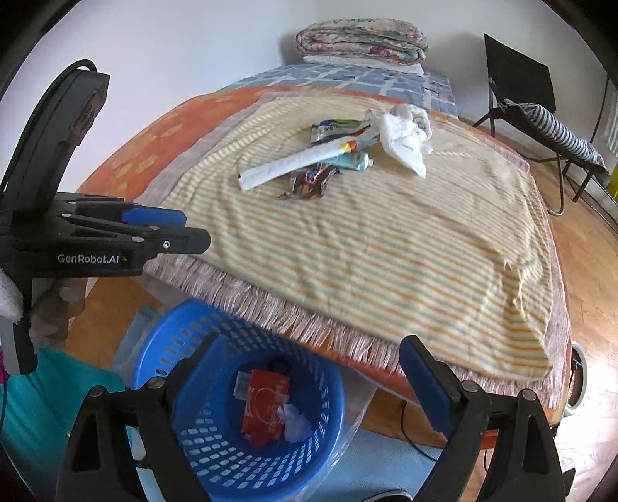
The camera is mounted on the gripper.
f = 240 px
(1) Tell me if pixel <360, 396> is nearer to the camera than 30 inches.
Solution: yes
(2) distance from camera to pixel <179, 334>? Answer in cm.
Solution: roughly 27.8 centimetres
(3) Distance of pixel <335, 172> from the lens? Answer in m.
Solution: roughly 0.276 metres
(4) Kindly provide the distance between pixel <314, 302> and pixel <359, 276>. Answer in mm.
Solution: roughly 46 millimetres
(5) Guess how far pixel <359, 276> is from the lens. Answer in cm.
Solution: roughly 20.6 centimetres
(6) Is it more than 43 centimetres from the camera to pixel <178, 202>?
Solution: no
